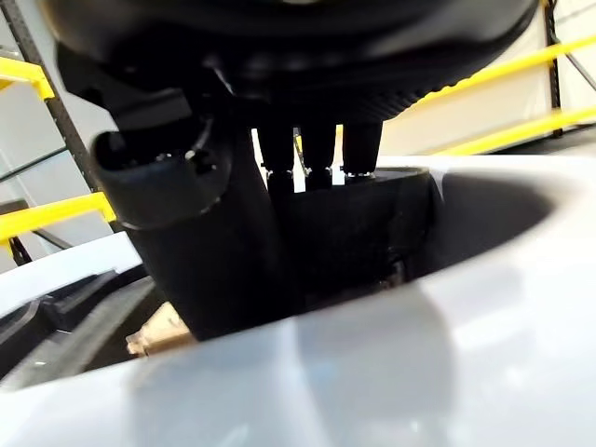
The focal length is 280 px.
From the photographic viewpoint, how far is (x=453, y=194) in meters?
0.082

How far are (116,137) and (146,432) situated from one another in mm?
53

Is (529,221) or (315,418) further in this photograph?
(529,221)

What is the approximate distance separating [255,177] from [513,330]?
55 millimetres

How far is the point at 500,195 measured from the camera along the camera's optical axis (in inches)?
2.98

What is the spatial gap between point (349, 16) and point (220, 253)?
50 millimetres

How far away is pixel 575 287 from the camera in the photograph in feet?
0.148

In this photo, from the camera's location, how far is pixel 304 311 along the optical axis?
0.079 meters

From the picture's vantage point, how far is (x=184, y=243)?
0.203 ft

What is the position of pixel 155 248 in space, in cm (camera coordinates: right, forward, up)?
(-3.2, 6.2, -0.4)

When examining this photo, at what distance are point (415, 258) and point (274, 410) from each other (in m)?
0.065

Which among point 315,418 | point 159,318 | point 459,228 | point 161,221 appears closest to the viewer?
point 315,418

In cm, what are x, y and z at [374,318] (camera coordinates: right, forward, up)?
(1.4, 5.0, -1.5)

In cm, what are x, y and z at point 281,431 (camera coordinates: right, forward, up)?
(-0.2, 4.0, -2.8)

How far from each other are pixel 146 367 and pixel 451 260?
0.081 metres

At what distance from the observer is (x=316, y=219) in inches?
3.08

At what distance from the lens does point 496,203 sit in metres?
0.077

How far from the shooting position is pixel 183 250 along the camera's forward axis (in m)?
0.063

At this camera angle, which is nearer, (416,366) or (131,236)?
(416,366)

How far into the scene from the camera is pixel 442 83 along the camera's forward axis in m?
0.058

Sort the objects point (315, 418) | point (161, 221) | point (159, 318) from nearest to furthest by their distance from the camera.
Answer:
point (315, 418) < point (161, 221) < point (159, 318)

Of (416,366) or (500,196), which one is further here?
(500,196)

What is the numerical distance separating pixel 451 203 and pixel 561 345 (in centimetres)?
4.9
